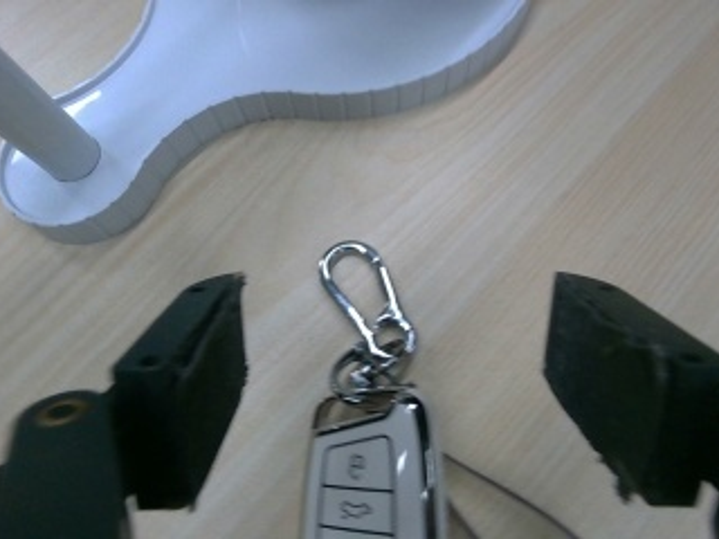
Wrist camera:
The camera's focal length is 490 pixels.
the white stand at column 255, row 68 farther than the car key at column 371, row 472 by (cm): 6.0
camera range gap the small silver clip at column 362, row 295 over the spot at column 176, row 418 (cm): 10.1
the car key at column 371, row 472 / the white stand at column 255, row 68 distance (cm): 15.0
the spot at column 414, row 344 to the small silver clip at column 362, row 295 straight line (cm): 2.5
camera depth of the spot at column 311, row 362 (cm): 16.3
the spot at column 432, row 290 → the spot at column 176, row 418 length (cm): 11.3
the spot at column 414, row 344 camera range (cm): 16.2
